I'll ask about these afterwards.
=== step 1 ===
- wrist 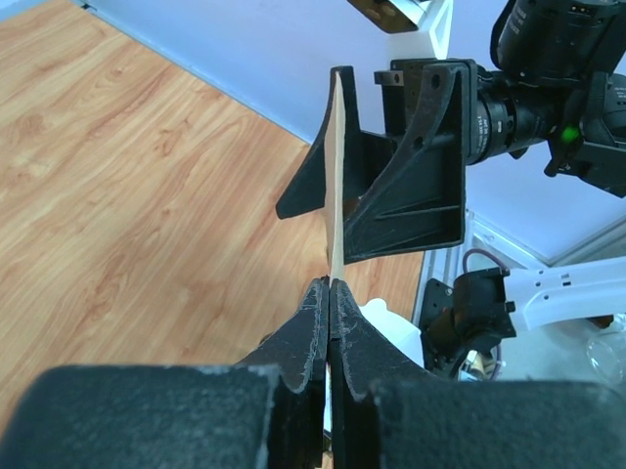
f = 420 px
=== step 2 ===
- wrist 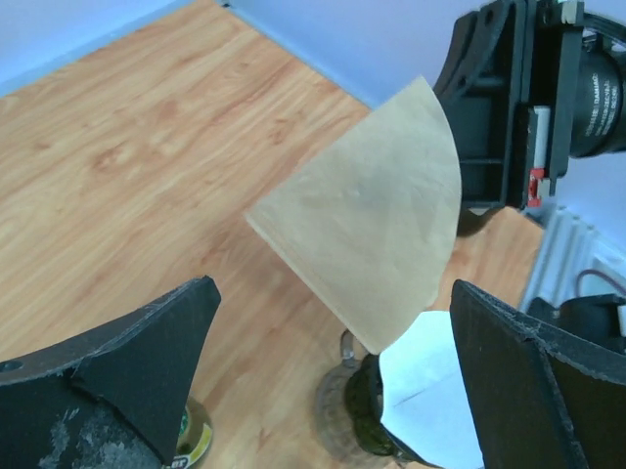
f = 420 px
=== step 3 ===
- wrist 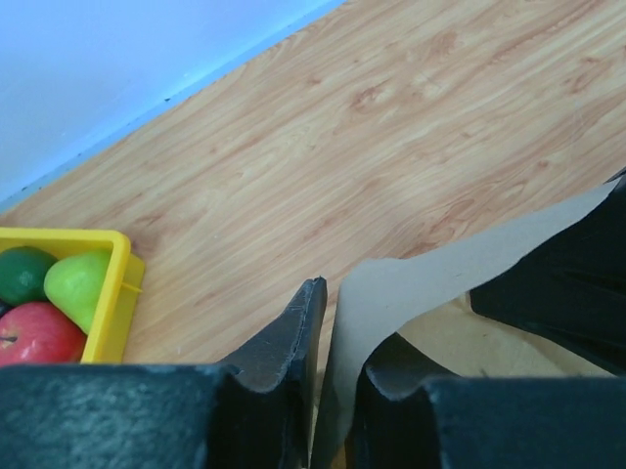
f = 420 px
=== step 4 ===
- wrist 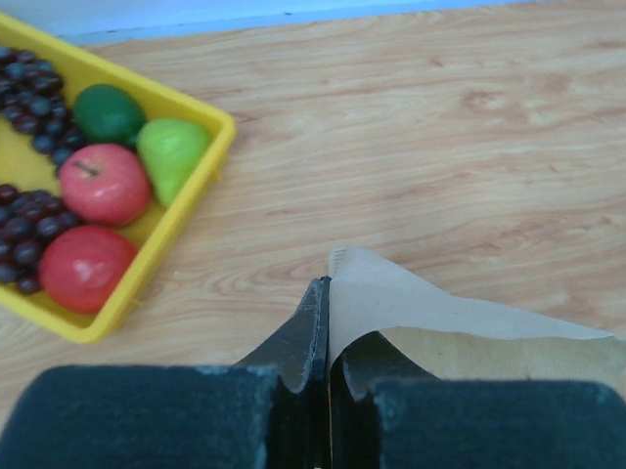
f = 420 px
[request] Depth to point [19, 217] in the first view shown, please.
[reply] 0.469 metres
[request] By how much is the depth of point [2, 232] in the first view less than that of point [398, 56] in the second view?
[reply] 0.247 metres
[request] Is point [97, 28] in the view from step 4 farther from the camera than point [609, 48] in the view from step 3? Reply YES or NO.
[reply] YES
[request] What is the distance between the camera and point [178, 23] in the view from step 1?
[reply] 0.731 metres
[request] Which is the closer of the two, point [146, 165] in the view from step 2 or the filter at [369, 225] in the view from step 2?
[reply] the filter at [369, 225] in the view from step 2
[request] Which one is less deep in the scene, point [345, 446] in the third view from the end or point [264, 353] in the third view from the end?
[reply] point [345, 446] in the third view from the end
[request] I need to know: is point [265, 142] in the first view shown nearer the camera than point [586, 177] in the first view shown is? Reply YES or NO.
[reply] NO
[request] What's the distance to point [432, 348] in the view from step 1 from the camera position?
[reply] 0.578 metres
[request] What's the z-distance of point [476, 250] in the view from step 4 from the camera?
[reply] 0.449 metres
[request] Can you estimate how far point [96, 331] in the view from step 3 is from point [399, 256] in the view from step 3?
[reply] 0.294 metres
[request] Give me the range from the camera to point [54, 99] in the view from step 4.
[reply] 0.449 metres
